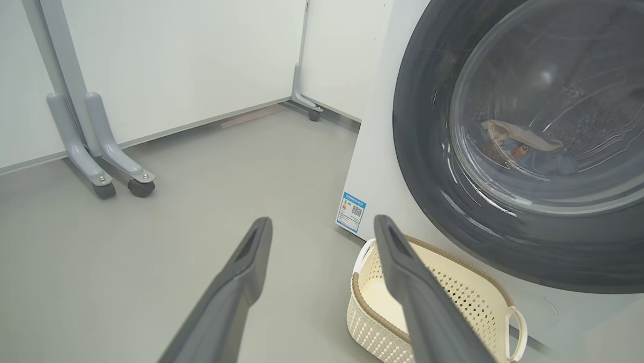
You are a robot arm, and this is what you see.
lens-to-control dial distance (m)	Not found.
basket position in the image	<366, 323>
